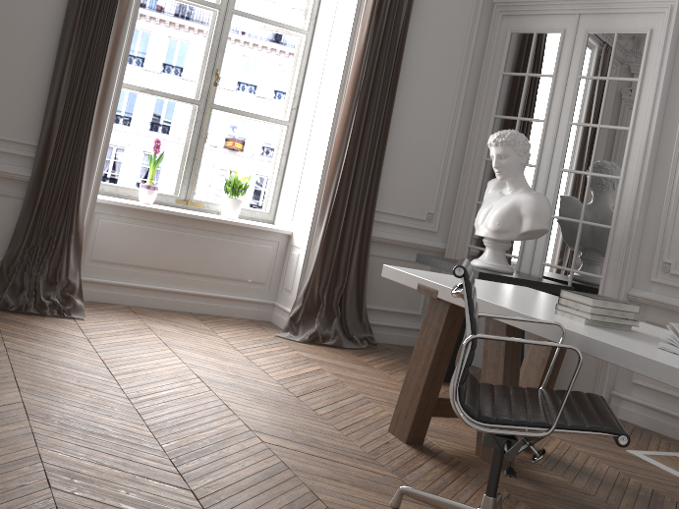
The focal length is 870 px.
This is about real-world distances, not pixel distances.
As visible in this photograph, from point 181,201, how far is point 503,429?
439 centimetres

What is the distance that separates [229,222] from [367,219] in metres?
0.99

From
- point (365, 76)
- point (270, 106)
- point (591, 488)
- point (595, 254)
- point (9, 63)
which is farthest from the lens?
point (270, 106)

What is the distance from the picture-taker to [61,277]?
5.47 metres

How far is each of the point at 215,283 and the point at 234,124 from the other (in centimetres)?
349

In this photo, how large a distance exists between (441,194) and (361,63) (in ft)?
4.06

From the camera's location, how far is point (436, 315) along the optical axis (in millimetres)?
3960

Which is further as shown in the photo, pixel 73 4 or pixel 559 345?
pixel 73 4

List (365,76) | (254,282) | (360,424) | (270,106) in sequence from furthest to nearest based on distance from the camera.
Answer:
(270,106)
(254,282)
(365,76)
(360,424)

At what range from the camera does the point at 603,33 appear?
19.0 ft

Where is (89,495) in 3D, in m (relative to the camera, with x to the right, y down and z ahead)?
(-0.76, 0.73, 2.83)

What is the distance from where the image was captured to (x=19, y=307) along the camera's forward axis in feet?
17.1

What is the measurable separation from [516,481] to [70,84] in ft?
11.5

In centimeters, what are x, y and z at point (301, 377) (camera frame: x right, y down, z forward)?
(-21, 68, 497)

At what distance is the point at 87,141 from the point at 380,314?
2476mm

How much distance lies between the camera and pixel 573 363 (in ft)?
18.9

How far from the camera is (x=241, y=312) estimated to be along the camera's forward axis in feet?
21.3

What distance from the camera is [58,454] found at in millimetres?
3134

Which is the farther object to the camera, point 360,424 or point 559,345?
point 360,424

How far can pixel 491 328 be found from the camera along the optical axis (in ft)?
13.5

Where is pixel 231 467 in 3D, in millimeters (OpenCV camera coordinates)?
(-389, 767, 3323)

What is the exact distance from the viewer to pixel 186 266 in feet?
20.7

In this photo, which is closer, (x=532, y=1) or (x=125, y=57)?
(x=125, y=57)
